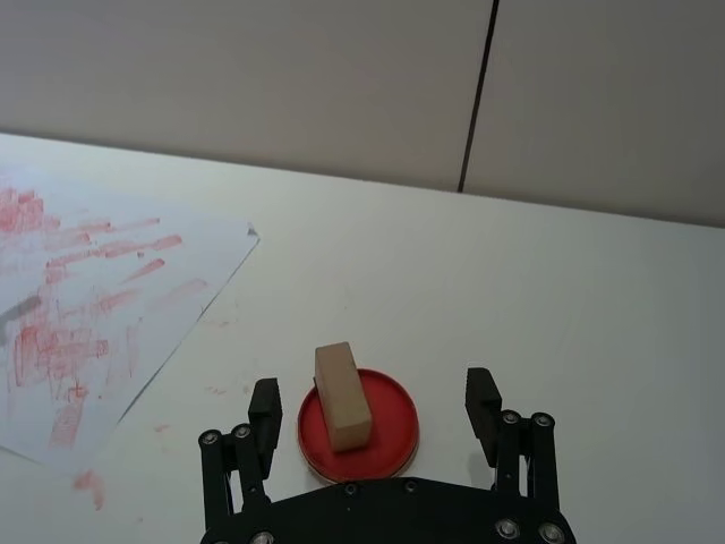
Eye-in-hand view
Operator: Please determine whether the point at (583, 483) is closer to the camera than the point at (680, 342). Format: JSON
Robot: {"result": true}
Operator: Please determine whether the point at (261, 171) is closer to the camera than the point at (231, 421). Format: JSON
Robot: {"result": false}
Operator: Please determine whether the stamp located at (341, 398) is closer to the camera than the point at (103, 62). Format: JSON
Robot: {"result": true}
Operator: What distance separates the point at (355, 20) from the camera? I need it in centimeters. Format: JSON
Robot: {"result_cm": 32.2}
Operator: At what distance from the camera does the point at (199, 283) appear? I need it in centimeters. Format: JSON
Robot: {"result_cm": 31.9}
Operator: how far between the point at (583, 483) and the stamp located at (341, 398)
I need it in centimeters. Format: JSON
Robot: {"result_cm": 12.8}
